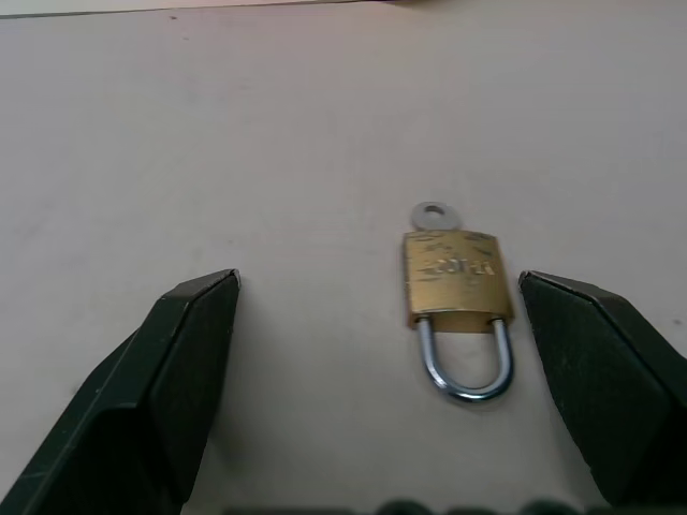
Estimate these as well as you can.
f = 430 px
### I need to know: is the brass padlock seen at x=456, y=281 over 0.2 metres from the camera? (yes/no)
No.

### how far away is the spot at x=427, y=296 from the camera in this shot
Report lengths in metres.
0.099 metres.

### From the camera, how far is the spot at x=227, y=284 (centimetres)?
9.5 centimetres.

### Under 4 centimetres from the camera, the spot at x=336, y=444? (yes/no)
No.

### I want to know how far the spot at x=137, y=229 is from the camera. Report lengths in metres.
0.116 metres.

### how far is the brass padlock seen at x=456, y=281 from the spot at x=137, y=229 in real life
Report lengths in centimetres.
8.7 centimetres.

